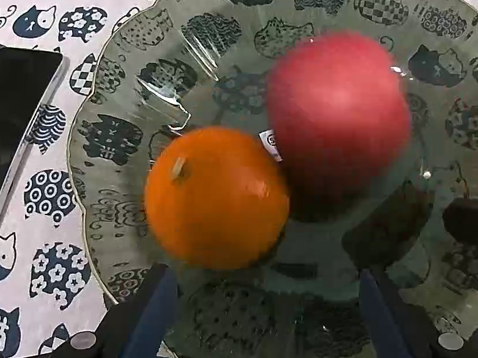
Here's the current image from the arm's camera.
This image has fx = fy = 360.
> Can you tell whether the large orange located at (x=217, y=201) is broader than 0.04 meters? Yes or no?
yes
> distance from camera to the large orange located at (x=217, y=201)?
14.1 centimeters
